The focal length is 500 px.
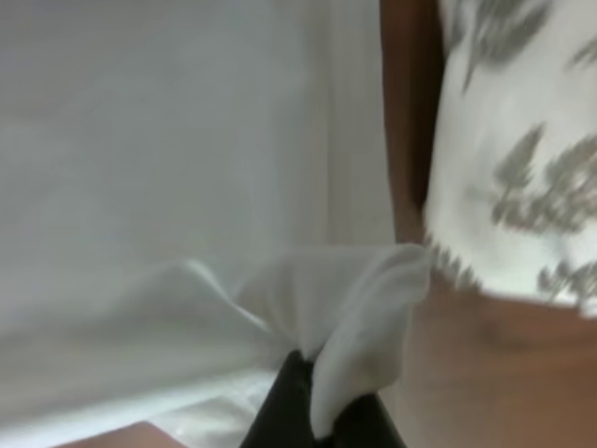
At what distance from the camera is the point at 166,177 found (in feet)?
0.730

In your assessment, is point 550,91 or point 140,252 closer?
point 550,91

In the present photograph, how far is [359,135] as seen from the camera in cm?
22.0

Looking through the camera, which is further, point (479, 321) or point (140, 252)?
point (479, 321)

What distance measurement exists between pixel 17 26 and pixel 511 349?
319 mm

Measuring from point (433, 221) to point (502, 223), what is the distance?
0.031 metres

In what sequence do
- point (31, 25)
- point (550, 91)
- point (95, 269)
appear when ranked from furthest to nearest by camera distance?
1. point (95, 269)
2. point (31, 25)
3. point (550, 91)

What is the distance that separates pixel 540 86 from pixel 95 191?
0.614 feet

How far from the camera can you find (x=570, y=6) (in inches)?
5.98

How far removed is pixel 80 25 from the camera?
204 millimetres

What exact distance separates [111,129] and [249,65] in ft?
0.216

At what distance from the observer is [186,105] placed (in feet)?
0.699

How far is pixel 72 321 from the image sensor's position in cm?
23.7

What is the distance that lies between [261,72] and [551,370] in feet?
0.897

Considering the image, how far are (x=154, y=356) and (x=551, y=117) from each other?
0.203m

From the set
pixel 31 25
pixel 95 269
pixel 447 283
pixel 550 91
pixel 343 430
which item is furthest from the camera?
pixel 447 283

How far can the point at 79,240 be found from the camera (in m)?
0.231

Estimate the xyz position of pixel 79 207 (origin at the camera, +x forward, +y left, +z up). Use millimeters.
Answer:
(226, 98, 7)

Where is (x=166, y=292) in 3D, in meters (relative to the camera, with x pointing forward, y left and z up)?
(0.237, 0.061, -0.032)

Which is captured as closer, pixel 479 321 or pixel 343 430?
pixel 343 430

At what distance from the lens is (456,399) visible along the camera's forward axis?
331 millimetres

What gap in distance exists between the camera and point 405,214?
10.39 inches

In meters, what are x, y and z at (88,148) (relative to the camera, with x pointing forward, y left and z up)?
(0.219, 0.091, 0.033)
